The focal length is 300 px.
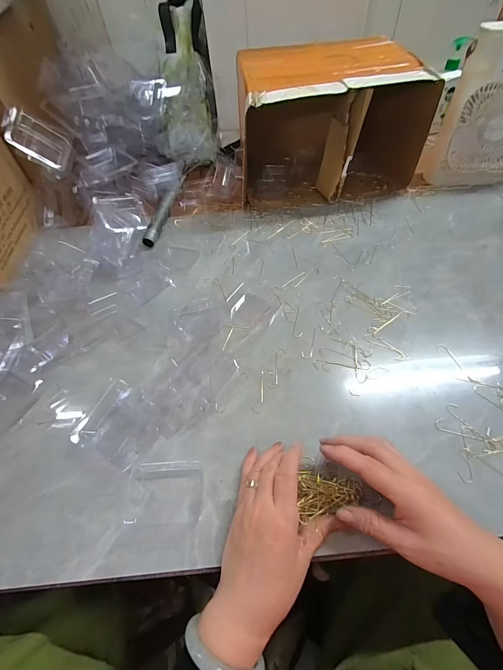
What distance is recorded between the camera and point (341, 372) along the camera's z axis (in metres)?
0.40

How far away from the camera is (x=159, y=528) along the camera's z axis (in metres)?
0.30

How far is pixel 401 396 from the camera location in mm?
371

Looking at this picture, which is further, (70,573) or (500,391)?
(500,391)

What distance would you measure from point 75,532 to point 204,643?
0.554ft

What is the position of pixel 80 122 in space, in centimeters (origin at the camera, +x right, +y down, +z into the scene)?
(-34.0, -42.3, 59.5)

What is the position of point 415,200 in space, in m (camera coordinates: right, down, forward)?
(0.346, -0.284, 0.631)

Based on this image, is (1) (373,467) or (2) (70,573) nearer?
(1) (373,467)

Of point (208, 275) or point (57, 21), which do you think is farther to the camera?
point (57, 21)

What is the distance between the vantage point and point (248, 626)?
0.23 metres

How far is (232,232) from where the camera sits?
1.979ft

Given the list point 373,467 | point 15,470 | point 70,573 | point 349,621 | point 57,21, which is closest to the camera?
point 373,467

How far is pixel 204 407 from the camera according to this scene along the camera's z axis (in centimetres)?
37.7

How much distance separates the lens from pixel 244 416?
368 mm

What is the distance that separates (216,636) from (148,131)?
0.88 metres

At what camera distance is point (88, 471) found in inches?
13.24

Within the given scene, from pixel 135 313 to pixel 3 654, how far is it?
15.91 inches

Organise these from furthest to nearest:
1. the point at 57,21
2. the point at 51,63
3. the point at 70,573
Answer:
the point at 57,21
the point at 51,63
the point at 70,573

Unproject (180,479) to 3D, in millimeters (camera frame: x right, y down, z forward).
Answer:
(-79, 161, 331)

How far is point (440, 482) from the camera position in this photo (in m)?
0.32

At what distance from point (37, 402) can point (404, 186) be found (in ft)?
2.61

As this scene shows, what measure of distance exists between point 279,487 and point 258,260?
1.276ft

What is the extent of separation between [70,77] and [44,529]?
75.8cm
